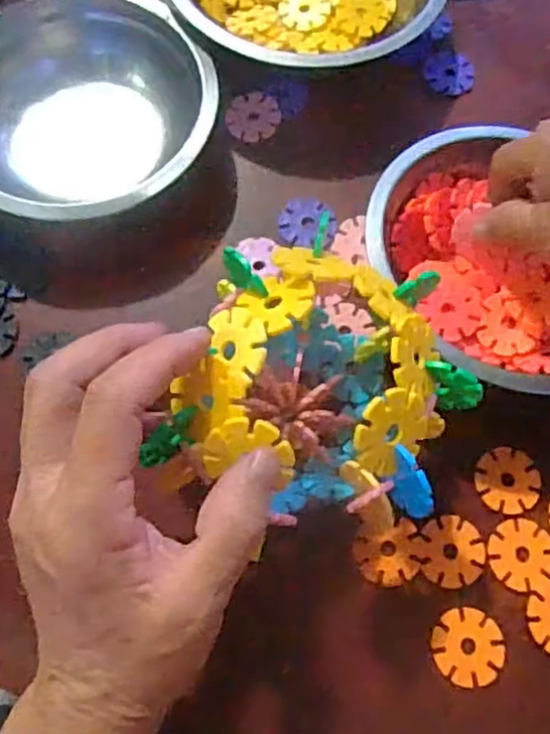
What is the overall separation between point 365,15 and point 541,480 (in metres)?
0.287

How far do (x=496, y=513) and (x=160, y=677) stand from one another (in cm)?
18.4

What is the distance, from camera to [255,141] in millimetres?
391

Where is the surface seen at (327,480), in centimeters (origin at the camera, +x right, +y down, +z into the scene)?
(2.3, 4.9, 30.5)

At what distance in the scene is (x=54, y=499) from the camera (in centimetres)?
21.3

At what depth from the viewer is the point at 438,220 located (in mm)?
353

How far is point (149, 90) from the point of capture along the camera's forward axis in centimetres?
37.7

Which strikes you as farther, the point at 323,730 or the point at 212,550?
the point at 323,730

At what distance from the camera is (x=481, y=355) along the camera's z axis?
335 millimetres

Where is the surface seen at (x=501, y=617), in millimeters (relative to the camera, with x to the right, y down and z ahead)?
(103, 113, 319)

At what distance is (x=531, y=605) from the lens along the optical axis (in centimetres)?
32.0

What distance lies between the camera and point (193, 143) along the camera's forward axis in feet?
1.126

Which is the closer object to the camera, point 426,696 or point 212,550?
point 212,550

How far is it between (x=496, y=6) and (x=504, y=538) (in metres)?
0.330

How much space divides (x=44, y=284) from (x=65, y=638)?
200 millimetres

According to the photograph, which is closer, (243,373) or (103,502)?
(103,502)

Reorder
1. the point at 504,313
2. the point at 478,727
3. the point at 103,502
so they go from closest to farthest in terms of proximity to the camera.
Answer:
the point at 103,502, the point at 478,727, the point at 504,313

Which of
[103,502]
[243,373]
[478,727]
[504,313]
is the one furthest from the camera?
[504,313]

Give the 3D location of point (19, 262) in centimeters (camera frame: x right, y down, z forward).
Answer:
(-13.5, -5.5, 36.2)

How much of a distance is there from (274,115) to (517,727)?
331 millimetres

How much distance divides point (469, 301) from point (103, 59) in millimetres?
239

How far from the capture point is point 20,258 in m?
0.362

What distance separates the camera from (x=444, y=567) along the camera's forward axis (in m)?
0.323
